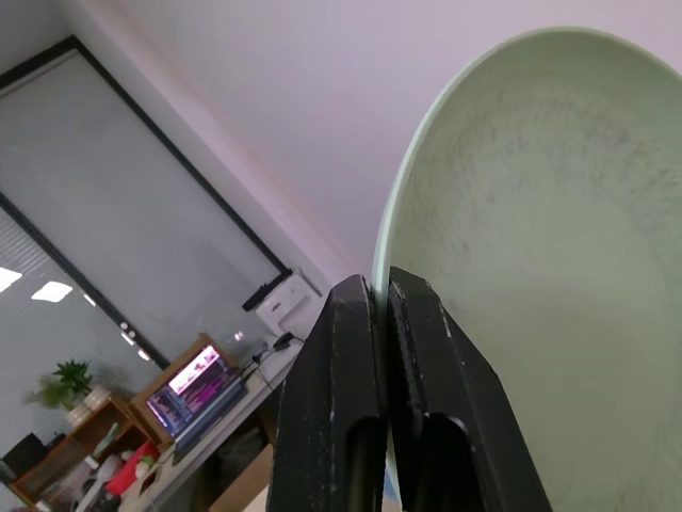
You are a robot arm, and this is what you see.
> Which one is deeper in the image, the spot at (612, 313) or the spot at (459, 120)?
the spot at (612, 313)
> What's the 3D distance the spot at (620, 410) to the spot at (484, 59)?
around 4.6 inches
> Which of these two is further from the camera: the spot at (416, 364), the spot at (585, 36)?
the spot at (585, 36)
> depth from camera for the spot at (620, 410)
around 5.2 inches
